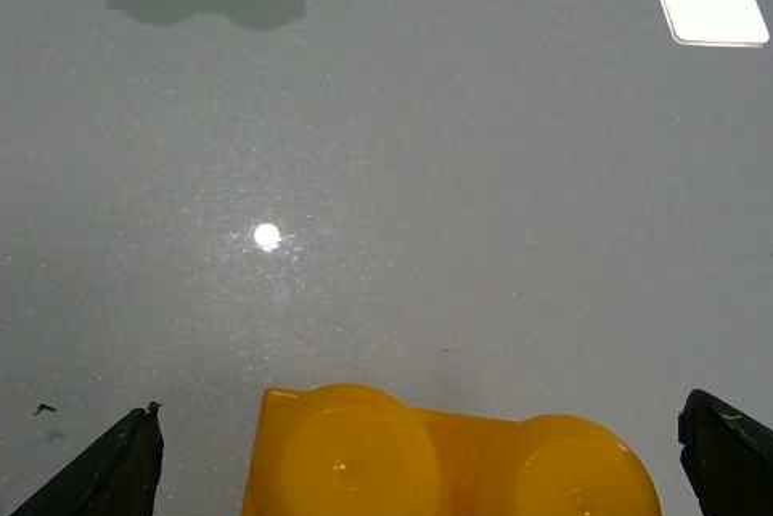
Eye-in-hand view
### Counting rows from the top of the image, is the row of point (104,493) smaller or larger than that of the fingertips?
The row number is larger for point (104,493).

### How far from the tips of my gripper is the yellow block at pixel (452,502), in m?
Something like 0.017 m.

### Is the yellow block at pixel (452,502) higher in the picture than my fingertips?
No.

